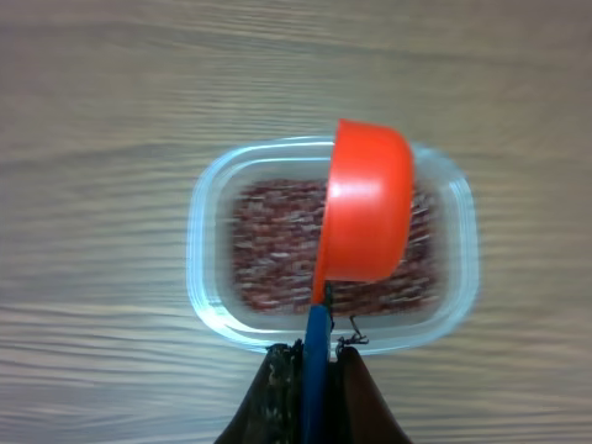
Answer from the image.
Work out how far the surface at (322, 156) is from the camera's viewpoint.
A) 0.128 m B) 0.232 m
B
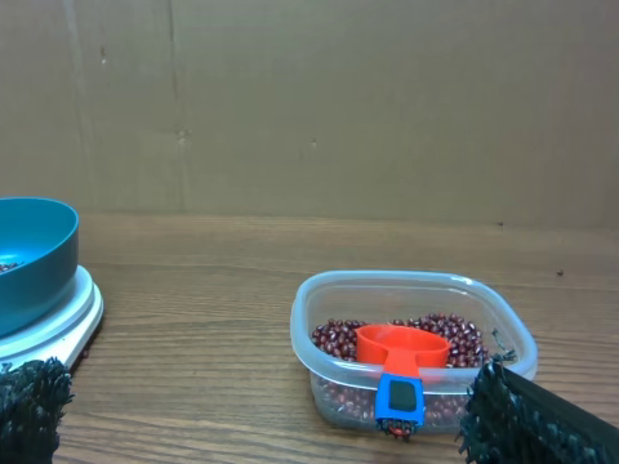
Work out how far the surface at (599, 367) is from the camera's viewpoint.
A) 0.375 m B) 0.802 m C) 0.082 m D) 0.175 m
A
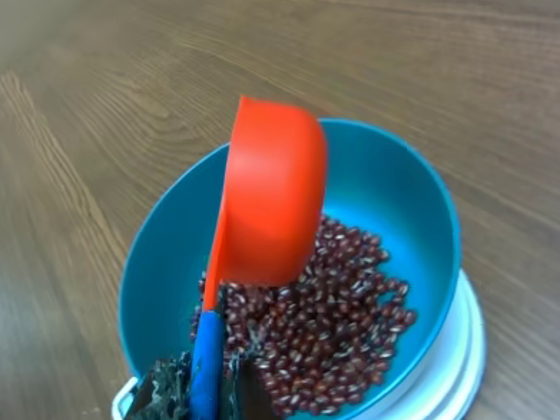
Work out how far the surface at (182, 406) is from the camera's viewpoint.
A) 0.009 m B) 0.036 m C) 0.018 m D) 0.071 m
D
